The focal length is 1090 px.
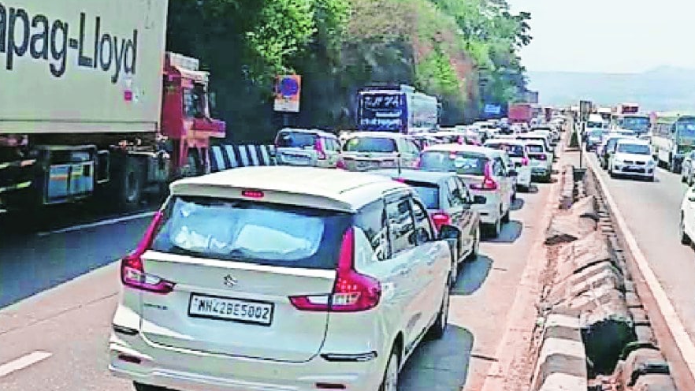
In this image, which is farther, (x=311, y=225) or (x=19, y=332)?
(x=19, y=332)

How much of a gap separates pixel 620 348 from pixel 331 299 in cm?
381

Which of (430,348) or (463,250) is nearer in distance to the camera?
(430,348)

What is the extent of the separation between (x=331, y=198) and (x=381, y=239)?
0.66m

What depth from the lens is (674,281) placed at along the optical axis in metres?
14.6

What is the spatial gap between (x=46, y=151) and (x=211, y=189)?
1006cm

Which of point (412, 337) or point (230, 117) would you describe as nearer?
point (412, 337)

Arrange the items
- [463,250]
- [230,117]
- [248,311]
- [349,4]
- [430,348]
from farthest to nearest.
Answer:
1. [349,4]
2. [230,117]
3. [463,250]
4. [430,348]
5. [248,311]

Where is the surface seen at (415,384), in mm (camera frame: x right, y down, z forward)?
(524, 1450, 8423)

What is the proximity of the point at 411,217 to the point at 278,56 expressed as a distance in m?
32.2

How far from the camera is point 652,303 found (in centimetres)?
1279

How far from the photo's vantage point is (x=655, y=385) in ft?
23.7

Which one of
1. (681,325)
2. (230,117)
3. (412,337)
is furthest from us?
(230,117)

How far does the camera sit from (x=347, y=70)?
55.2 metres

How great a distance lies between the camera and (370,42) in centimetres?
6026

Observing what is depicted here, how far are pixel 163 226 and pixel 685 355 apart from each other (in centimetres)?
550

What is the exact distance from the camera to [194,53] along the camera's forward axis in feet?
115

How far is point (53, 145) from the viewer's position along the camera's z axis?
53.9 ft

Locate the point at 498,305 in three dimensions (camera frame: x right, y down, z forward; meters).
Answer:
(1.69, 1.23, 12.28)

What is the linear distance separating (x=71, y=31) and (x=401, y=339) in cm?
939

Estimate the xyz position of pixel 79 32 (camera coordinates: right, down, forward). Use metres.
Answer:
(-3.78, -2.30, 15.42)

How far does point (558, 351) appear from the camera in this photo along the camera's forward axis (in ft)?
26.4

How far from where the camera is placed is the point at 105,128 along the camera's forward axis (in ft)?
57.1
